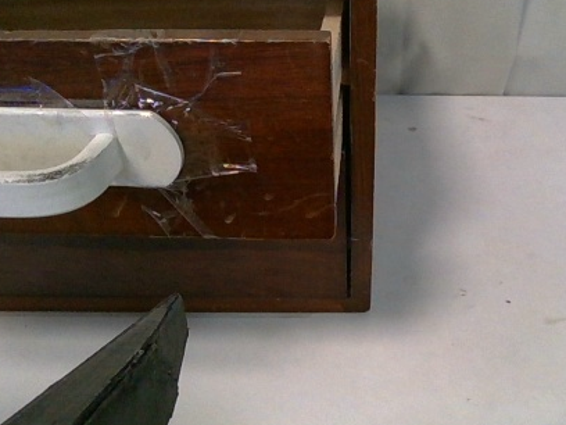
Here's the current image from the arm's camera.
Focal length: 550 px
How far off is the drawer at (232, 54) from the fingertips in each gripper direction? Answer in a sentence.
For the jaws to reach the drawer at (232, 54), they need to travel 4.8 cm to the left, 1.8 cm up and 9.6 cm forward.
